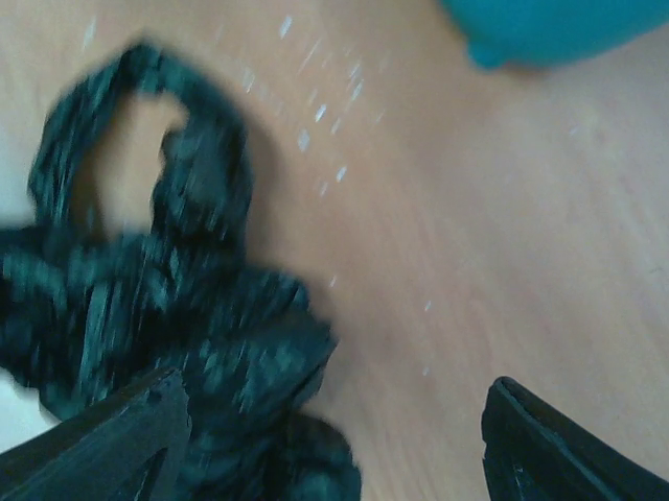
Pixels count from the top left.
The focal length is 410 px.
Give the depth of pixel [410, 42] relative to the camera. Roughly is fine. 12 inches or so.
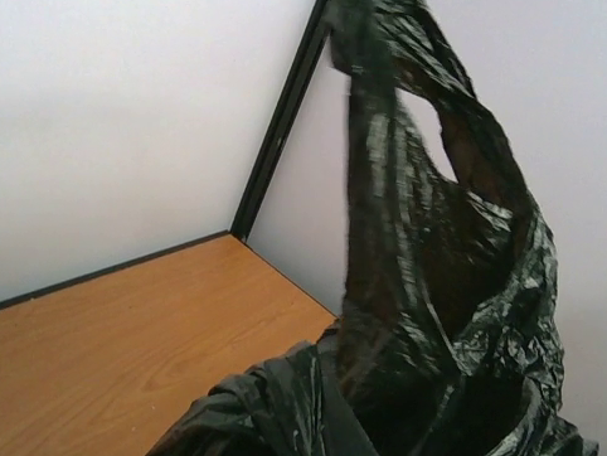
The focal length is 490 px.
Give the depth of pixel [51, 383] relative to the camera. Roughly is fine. 21 inches or so.
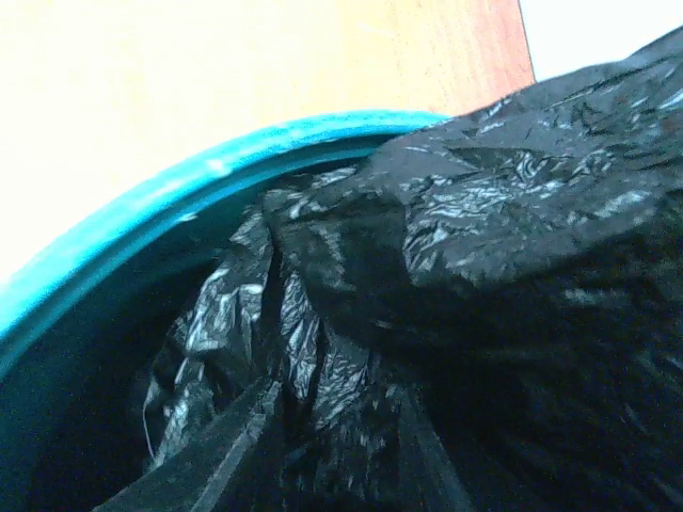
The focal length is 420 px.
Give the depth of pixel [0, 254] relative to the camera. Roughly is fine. 11 inches or so.
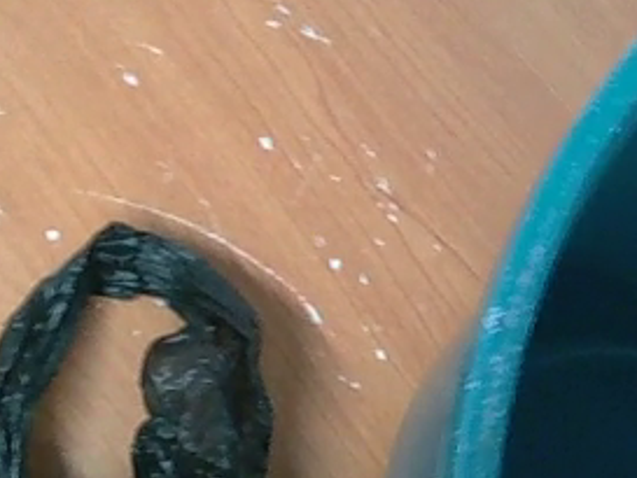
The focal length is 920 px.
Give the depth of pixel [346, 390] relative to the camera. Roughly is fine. 15 inches or so.
